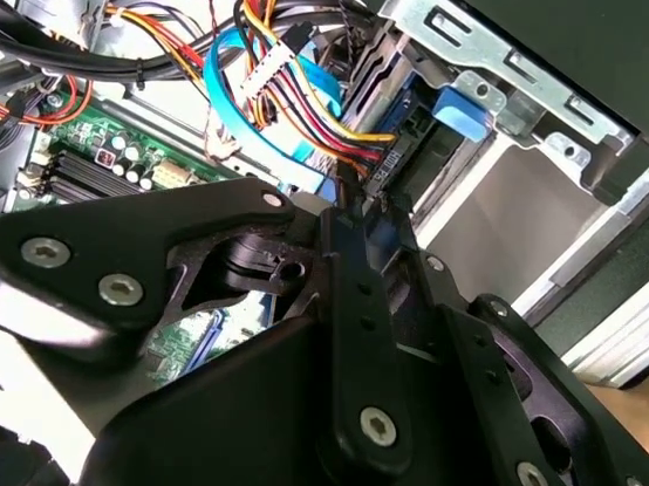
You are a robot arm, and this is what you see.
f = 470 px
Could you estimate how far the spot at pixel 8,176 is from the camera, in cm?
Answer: About 32.5 centimetres.
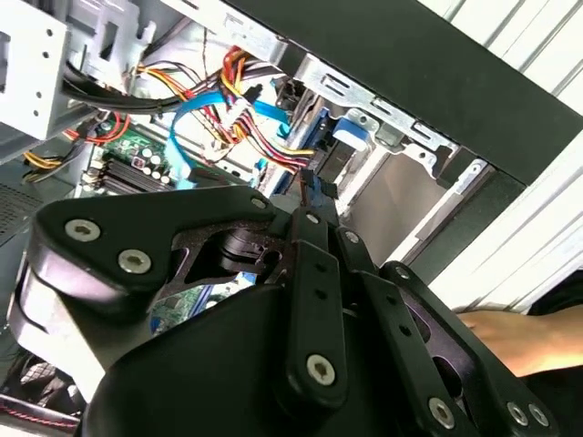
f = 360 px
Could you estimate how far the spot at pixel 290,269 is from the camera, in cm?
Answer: About 9.1 centimetres.
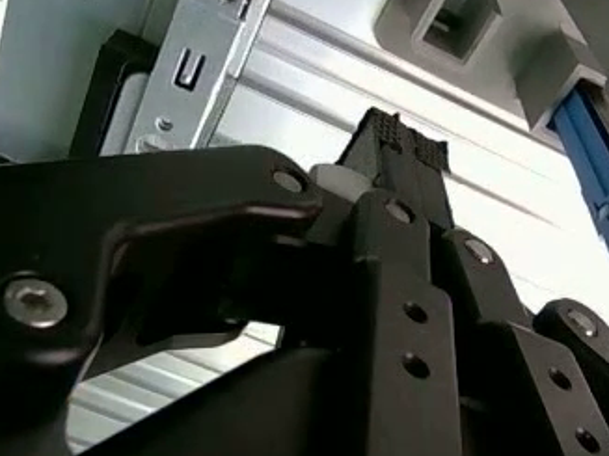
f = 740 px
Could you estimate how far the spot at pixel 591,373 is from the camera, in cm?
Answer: About 10.8 centimetres.
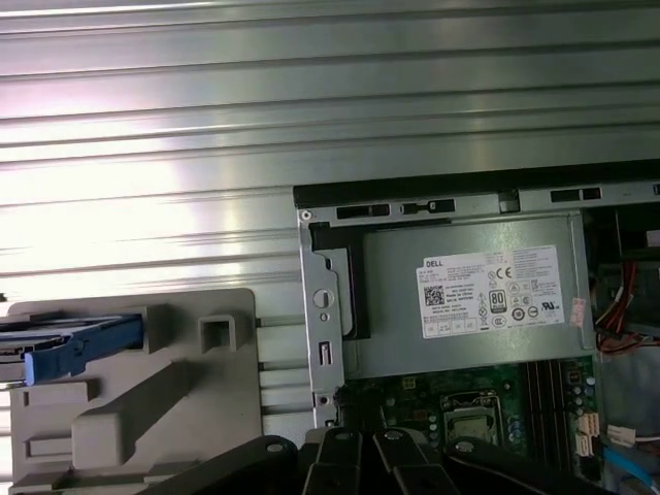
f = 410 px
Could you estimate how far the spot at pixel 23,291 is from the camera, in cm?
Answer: About 36.6 centimetres.
